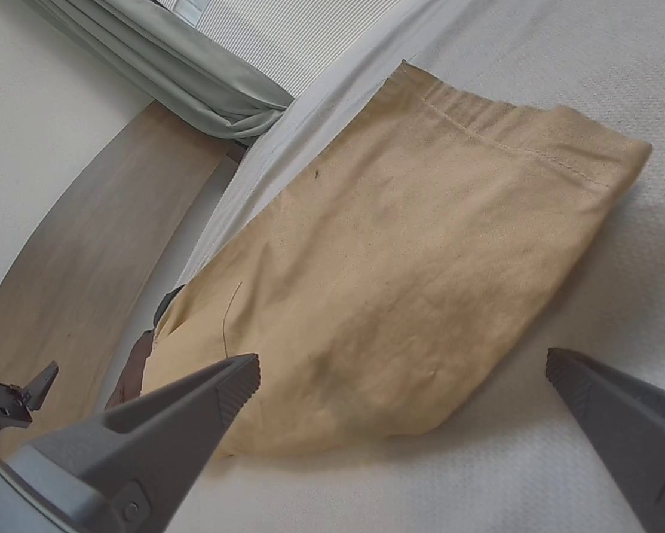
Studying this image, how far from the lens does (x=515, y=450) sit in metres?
0.076

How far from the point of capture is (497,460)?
0.079 metres

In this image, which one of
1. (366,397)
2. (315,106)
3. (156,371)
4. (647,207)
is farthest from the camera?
(315,106)

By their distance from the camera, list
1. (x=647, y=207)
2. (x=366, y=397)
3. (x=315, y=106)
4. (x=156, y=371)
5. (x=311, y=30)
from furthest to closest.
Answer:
(x=311, y=30) > (x=315, y=106) > (x=156, y=371) > (x=366, y=397) > (x=647, y=207)

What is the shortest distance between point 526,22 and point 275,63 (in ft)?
3.990

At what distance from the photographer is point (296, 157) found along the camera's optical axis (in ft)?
1.576

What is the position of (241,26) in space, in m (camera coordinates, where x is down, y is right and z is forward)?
(-0.909, -0.412, 1.000)

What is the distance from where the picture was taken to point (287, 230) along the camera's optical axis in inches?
10.62

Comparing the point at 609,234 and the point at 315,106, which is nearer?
the point at 609,234

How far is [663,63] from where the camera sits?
59 millimetres

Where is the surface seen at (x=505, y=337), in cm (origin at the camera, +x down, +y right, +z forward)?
(2.1, 4.6, 7.8)

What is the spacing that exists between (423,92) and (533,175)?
0.542 feet

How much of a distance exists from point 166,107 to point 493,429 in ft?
4.685

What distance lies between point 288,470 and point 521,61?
273mm

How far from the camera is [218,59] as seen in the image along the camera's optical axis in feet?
3.298

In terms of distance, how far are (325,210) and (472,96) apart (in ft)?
0.456

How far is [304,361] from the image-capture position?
13.3cm

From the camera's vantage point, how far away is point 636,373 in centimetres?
5.5

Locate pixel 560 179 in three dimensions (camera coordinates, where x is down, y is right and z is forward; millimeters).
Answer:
(-23, 64, 70)

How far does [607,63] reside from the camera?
0.084m

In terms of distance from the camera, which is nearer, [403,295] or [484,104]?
[403,295]

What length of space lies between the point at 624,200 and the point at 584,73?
7.8cm

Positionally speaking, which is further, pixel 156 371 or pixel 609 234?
pixel 156 371
